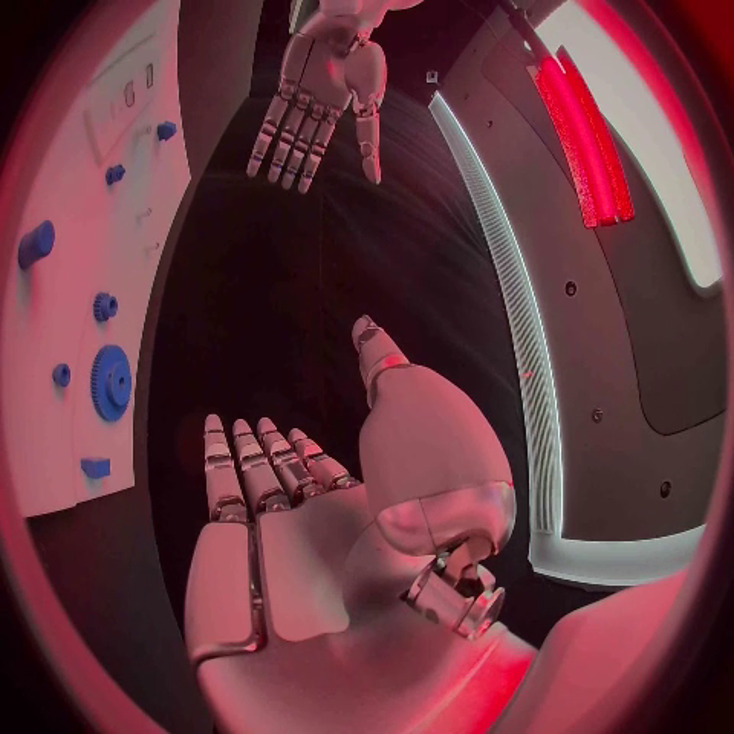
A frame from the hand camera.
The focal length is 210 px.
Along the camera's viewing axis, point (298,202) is 598 mm out.
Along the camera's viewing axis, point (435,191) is 1009 mm out.
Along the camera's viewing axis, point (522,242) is 973 mm out.
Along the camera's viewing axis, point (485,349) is 803 mm out.
